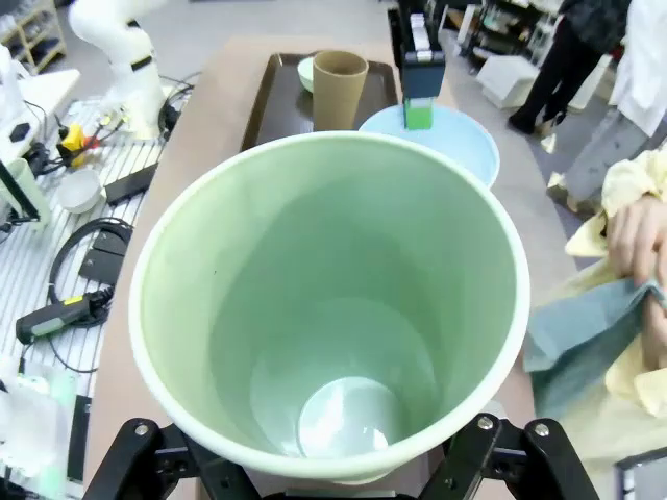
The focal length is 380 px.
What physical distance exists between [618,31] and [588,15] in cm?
22.0

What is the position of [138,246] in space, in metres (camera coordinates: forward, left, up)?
(0.517, 0.303, 0.018)

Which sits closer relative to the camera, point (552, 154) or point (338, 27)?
point (552, 154)

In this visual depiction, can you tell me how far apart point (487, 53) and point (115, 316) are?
10.426 ft

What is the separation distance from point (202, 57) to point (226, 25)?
0.597m

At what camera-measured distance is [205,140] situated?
0.648 metres

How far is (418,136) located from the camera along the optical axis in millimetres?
298

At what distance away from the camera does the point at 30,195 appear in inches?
23.39

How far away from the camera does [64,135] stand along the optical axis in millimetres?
715

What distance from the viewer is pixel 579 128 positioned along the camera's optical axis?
8.047 ft

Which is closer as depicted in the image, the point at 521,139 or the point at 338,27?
the point at 521,139

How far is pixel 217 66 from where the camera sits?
791mm

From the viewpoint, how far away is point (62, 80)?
887mm

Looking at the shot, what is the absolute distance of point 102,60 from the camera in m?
2.296

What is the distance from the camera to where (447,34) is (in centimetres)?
298.9

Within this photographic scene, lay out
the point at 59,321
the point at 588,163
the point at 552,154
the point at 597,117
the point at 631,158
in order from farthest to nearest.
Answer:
1. the point at 597,117
2. the point at 552,154
3. the point at 588,163
4. the point at 631,158
5. the point at 59,321

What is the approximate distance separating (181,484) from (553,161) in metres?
2.585

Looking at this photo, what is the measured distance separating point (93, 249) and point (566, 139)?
288.5 centimetres

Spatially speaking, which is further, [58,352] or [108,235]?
[108,235]

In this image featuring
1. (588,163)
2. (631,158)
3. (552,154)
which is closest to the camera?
(631,158)

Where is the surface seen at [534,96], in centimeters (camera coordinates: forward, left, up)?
(207.9, -127.7, 105.7)

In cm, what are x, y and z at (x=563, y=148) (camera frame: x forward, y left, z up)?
(226.6, -159.0, 77.8)

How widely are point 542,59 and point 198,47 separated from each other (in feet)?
9.417
